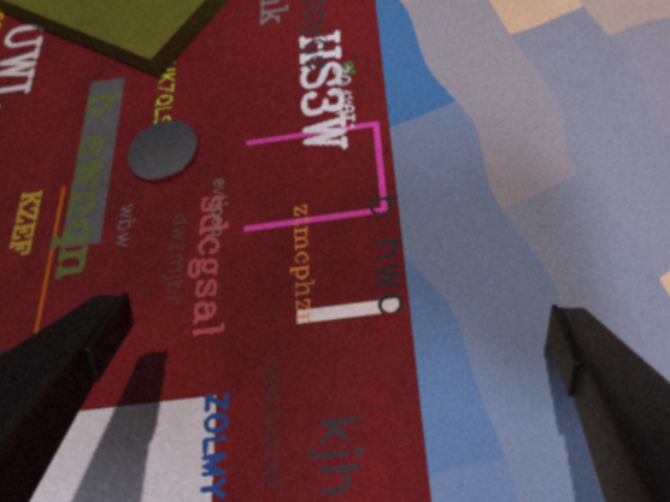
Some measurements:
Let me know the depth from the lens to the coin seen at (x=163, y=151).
Close to 183 millimeters.

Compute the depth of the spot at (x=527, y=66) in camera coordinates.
176 millimeters, roughly.

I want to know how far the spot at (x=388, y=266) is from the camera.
155 millimeters.

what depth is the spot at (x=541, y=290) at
The spot at (x=541, y=290) sits about 145 millimeters away.

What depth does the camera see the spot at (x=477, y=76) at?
Estimated at 177 millimeters.

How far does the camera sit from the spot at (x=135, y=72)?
Roughly 203 millimeters.

